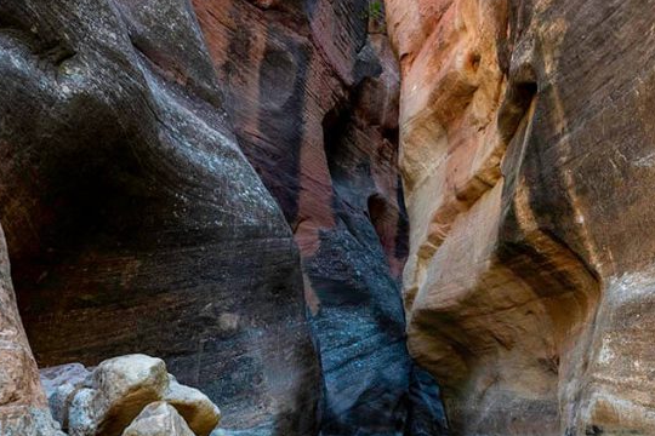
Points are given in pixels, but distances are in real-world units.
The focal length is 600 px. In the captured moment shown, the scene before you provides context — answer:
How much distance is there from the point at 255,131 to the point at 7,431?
12.4 meters

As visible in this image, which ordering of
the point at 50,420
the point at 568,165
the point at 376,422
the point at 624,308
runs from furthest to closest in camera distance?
the point at 376,422
the point at 568,165
the point at 624,308
the point at 50,420

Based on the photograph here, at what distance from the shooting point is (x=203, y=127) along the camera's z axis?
939cm

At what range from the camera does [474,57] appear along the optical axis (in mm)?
9583

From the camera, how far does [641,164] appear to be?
501 centimetres

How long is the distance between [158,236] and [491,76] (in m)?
5.30

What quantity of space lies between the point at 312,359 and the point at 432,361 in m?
2.44

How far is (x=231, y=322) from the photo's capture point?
8647 mm

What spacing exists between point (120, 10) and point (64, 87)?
3386mm

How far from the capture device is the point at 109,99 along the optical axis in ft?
23.2

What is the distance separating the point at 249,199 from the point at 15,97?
3.83 m

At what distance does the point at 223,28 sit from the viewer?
14.9m

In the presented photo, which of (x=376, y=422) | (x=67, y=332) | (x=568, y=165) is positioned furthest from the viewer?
(x=376, y=422)

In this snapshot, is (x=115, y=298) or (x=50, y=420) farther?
(x=115, y=298)

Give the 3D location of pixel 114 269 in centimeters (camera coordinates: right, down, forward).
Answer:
(-270, 70, 788)

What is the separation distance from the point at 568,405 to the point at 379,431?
27.4 ft

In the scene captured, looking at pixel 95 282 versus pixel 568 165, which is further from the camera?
pixel 95 282

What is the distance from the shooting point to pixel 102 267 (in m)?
7.81

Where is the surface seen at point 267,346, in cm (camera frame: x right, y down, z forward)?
(-89, 196, 894)

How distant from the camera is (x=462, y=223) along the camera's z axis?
31.3ft

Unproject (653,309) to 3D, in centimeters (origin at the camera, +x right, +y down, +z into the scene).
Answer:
(261, 74, 459)

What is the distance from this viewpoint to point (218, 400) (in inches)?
318

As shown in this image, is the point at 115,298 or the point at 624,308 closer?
the point at 624,308
